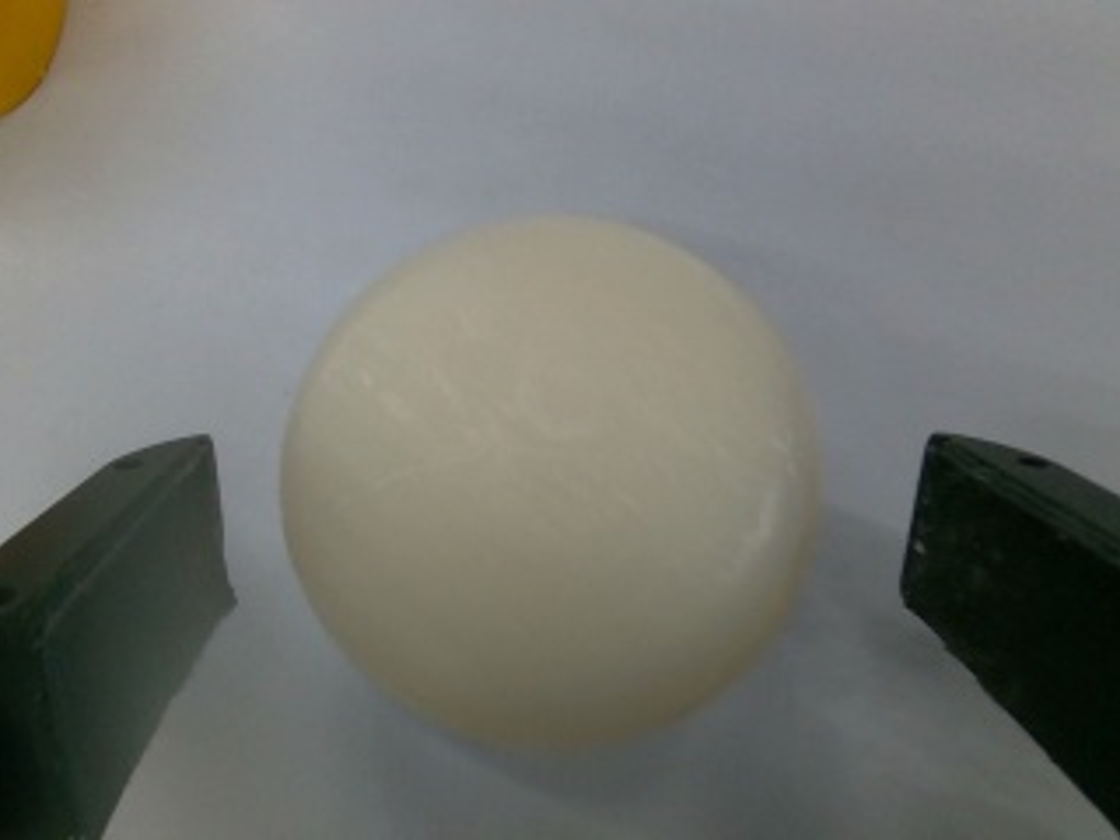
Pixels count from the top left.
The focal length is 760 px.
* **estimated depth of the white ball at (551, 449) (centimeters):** 8.9
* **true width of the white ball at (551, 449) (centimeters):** 6.4
